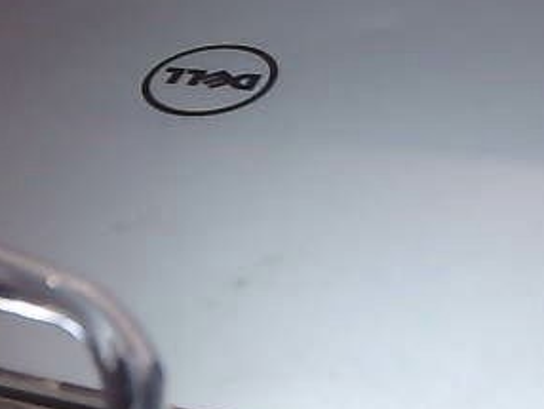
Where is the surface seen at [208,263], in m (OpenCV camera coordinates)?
(-0.014, 0.013, 0.190)

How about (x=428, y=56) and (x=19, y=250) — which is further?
(x=428, y=56)

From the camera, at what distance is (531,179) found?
0.659 feet

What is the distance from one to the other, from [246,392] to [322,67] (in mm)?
119

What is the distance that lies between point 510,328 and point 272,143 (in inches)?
3.24

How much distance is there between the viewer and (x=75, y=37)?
0.28 metres

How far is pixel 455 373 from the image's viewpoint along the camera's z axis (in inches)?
6.26

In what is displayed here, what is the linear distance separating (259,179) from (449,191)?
0.04 metres

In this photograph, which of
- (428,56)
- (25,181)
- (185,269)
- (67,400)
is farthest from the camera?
(428,56)

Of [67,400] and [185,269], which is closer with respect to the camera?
[67,400]

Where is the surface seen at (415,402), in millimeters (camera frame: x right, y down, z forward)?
(26, 35, 155)

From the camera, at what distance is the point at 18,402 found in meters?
0.18

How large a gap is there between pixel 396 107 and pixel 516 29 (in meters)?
0.05

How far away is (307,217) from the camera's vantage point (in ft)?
0.65

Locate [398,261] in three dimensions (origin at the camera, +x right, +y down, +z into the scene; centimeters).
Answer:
(2.7, 1.2, 18.4)

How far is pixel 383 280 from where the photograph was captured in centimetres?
18.0

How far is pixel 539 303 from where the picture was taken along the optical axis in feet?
0.56

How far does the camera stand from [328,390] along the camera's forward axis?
0.16m

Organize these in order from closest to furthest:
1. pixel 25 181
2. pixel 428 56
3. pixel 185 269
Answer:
pixel 185 269, pixel 25 181, pixel 428 56

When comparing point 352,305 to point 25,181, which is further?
point 25,181

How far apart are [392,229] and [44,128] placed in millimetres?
106

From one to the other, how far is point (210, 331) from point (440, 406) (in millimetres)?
48

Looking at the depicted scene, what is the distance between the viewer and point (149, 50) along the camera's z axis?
271mm
